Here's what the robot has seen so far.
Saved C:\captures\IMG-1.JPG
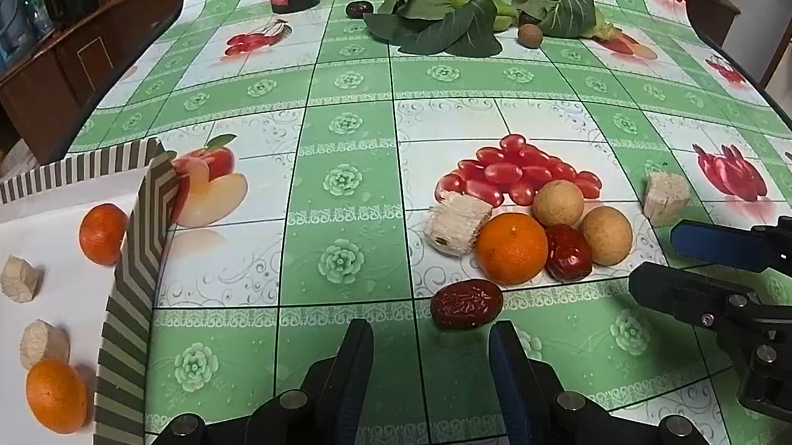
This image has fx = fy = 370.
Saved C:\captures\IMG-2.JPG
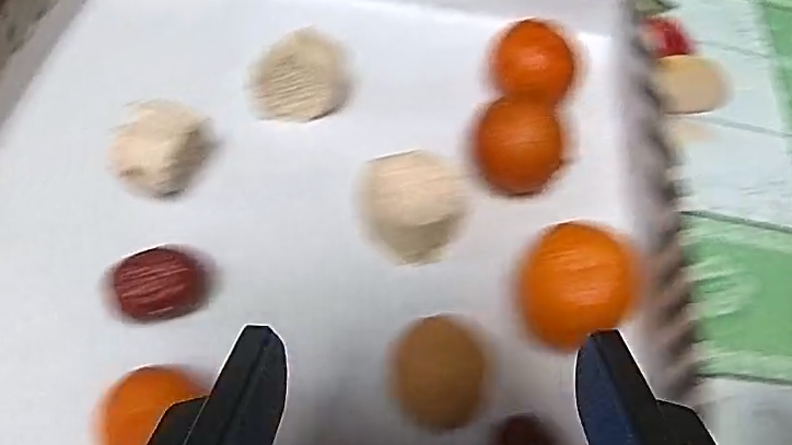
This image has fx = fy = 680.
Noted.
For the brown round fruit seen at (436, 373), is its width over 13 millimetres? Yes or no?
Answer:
yes
